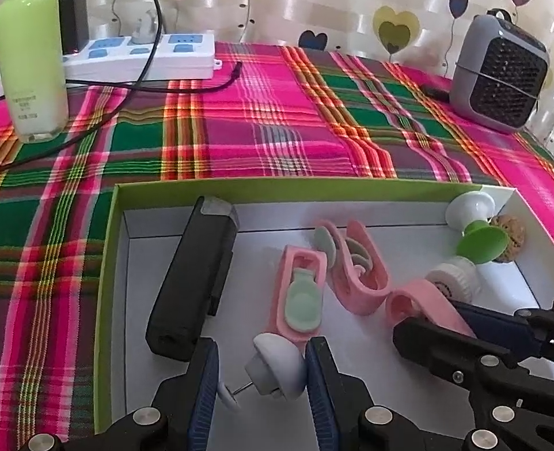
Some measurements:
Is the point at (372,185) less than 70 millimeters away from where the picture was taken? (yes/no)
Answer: no
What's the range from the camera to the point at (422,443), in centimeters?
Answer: 6.3 centimeters
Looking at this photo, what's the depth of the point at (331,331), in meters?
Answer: 0.148 meters
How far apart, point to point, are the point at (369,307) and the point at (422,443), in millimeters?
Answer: 88 millimeters
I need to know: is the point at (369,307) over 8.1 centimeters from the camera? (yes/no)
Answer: yes
